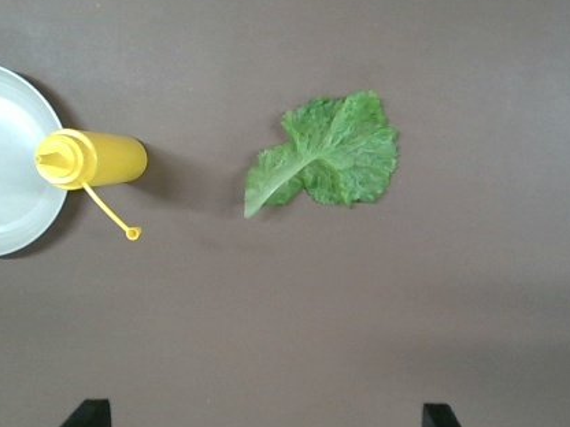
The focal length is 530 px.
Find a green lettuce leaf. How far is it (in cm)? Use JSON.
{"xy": [337, 155], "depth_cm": 52.9}
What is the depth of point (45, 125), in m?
0.54
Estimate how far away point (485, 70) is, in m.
0.54
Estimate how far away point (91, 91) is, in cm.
54.1
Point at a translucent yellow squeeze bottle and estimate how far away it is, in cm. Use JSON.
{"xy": [76, 159], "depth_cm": 40.0}
